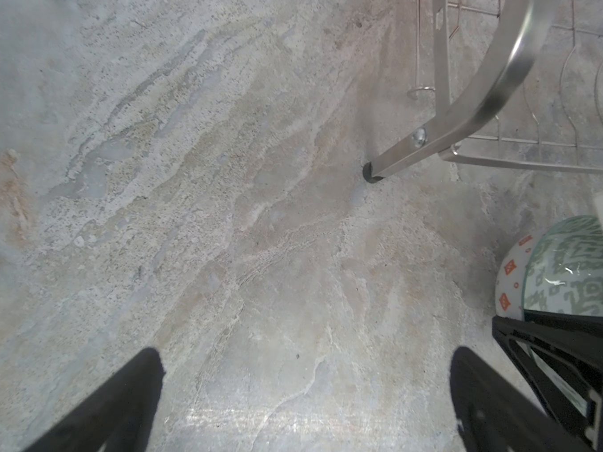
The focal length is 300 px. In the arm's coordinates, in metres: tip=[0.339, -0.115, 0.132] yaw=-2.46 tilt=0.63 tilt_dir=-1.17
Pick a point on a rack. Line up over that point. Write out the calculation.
Rack: pixel (486, 104)
Spot straight below the gripper: (269, 294)
Error right in the picture ≈ 0.073 m
Error up in the picture ≈ 0.085 m
Picture right, in the arm's axes = (cos(yaw), sin(yaw)) = (cos(-2.46), sin(-2.46)) = (-0.777, -0.630)
Picture up, in the arm's axes = (-sin(yaw), cos(yaw)) = (0.630, -0.777)
Move = error right × picture right + error up × picture up = 0.073 × (-0.777, -0.630) + 0.085 × (0.630, -0.777) = (-0.003, -0.112) m
Target = tip + move = (0.339, -0.115) + (-0.003, -0.112) = (0.336, -0.227) m
Length of the move = √((-0.003)² + (-0.112)²) = 0.112 m
Lined up to begin with (within 0.02 m)? 0.112 ≥ 0.02, so no
